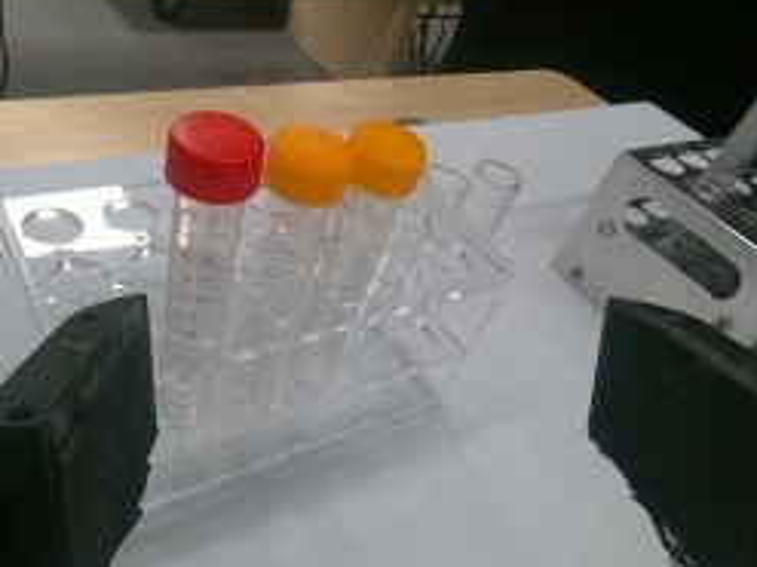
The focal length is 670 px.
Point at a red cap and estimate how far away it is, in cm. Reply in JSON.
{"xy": [213, 139], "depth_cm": 14.1}
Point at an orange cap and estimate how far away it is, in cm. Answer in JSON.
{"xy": [308, 154], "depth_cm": 15.5}
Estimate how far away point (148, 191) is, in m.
0.22
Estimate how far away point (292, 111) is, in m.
0.48
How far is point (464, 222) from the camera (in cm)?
23.7
